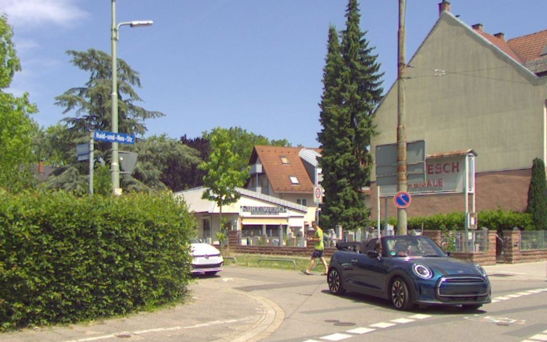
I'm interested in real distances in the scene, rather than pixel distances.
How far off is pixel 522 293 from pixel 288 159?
57803mm

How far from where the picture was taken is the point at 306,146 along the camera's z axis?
74711 mm

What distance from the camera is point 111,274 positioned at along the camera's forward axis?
8646 millimetres

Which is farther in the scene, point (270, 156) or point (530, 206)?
point (270, 156)

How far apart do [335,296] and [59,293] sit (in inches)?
263

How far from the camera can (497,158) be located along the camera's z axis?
129 ft

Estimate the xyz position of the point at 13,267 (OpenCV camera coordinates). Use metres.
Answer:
(-3.49, 1.24, 7.11)

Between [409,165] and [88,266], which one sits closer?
[88,266]

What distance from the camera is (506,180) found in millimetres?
38877

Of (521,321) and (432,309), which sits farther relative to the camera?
(432,309)

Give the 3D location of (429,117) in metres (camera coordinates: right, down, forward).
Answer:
(10.66, -3.52, 43.01)

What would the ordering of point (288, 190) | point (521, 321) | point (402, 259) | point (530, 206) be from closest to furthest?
point (521, 321)
point (402, 259)
point (530, 206)
point (288, 190)

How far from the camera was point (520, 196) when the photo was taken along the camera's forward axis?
38.2 meters

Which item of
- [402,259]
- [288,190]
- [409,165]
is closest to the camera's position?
[402,259]

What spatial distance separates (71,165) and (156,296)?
203 feet

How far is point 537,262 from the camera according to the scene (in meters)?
26.8

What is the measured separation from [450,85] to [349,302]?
33.0 metres

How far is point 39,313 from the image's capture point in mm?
7744

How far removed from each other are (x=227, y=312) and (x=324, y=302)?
264 centimetres

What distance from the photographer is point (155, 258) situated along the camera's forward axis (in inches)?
385

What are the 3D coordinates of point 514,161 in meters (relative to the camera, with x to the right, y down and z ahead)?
(14.69, -0.43, 38.61)

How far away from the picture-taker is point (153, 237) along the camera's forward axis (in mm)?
9644

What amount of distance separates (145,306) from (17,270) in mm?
2671
